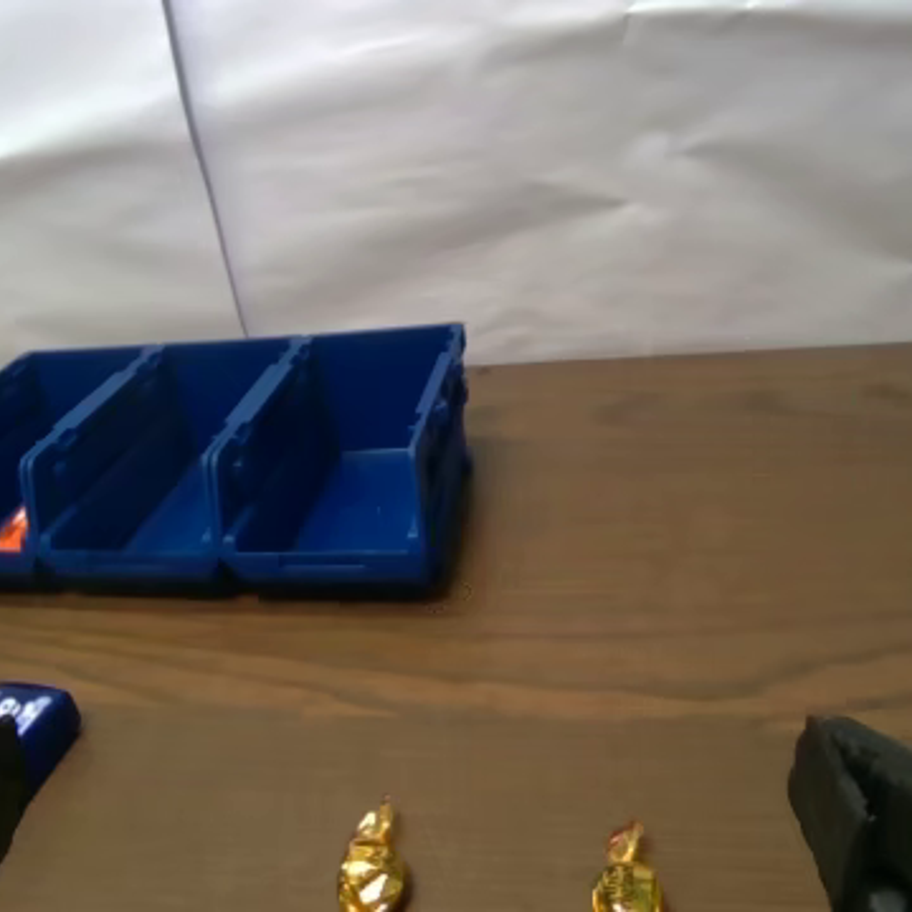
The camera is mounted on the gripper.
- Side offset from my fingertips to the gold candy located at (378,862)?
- 1.4 centimeters left, approximately.
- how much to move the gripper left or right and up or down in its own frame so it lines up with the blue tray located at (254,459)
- Move 8.7 centimeters left and 12.1 centimeters down.
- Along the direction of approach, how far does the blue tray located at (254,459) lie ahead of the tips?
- Approximately 29.2 centimeters.
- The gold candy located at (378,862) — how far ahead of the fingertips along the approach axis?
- Close to 10.2 centimeters.
